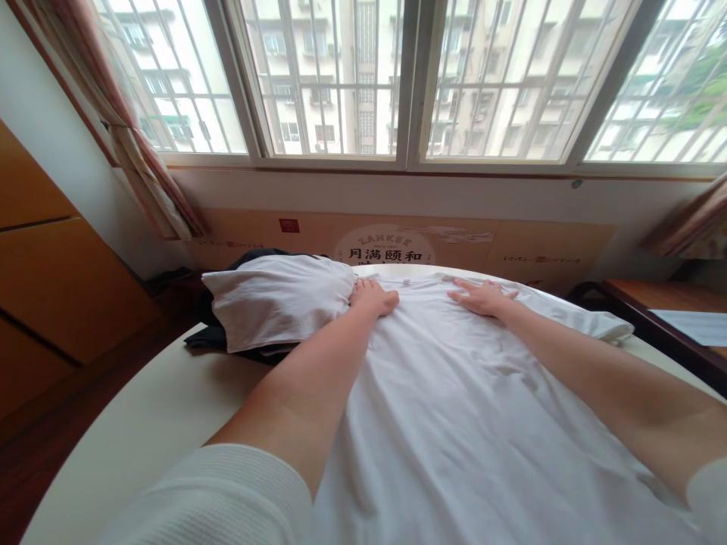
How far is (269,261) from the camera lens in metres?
0.42

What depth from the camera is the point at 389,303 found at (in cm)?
47.0

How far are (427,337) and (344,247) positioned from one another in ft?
3.64

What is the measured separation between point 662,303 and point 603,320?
89.1 cm

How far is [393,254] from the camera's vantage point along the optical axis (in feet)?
4.64

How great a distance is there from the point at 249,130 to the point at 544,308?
58.01 inches

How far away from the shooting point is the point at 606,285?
3.706 ft

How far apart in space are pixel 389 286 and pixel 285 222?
103.3 centimetres

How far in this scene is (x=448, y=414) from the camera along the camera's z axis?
272mm

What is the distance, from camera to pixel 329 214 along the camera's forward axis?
1.31m

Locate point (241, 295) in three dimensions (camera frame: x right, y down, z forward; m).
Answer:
(-0.173, 0.043, 0.361)

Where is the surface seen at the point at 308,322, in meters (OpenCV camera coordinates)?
(-0.075, 0.094, 0.344)

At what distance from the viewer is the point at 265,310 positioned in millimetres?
348

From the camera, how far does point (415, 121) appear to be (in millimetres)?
1024

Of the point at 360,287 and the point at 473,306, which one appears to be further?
the point at 360,287

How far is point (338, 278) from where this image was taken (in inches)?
18.15

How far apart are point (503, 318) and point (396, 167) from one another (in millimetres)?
1064

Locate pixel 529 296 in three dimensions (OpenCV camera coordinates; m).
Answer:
(0.366, 0.070, 0.506)

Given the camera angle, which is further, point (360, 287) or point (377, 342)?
point (360, 287)

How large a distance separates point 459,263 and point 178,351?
51.74 inches
